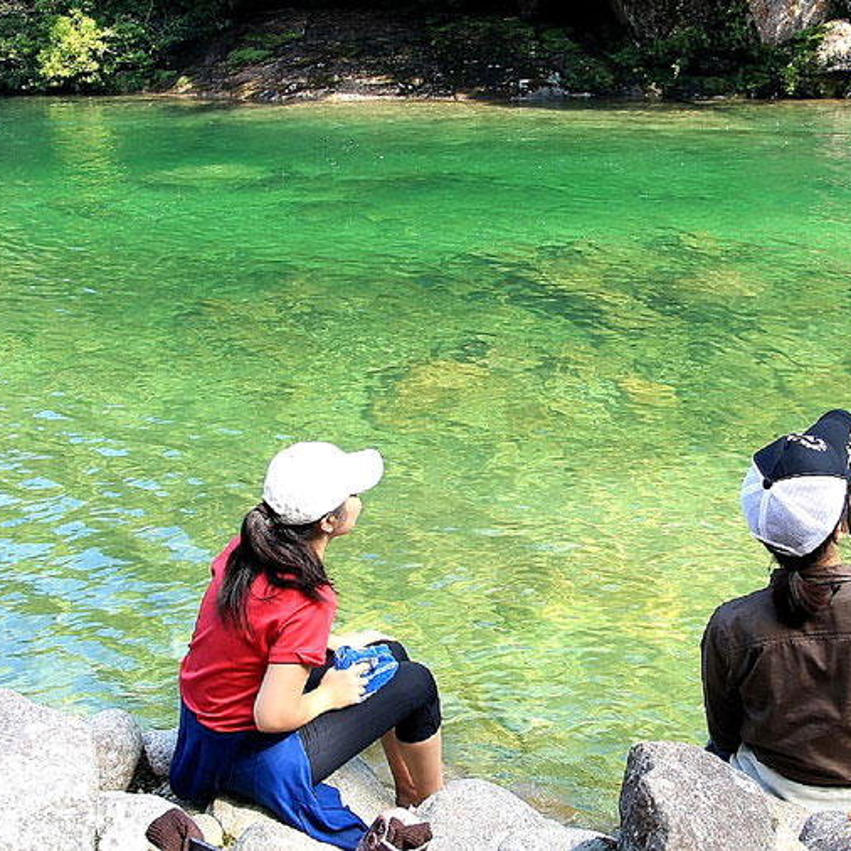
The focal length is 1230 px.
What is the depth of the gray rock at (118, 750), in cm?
358.6
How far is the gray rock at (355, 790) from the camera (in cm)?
375.2
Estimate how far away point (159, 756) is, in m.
3.725
